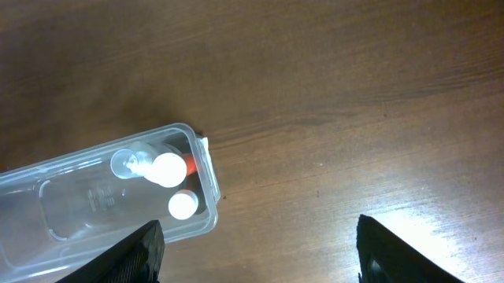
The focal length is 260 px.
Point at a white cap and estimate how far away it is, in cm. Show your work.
Pixel: (183, 203)
Edges: (172, 215), (194, 193)
Size in pixels = √((194 - 172)² + (215 - 193)²) = 31 px
Actual size ≈ 3.4 cm
Distance = focal length · actual size / size in pixels = 260 · 3.4 / 31 = 28.5 cm
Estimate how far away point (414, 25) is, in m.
0.376
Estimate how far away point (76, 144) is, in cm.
41.0
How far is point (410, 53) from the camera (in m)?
0.376
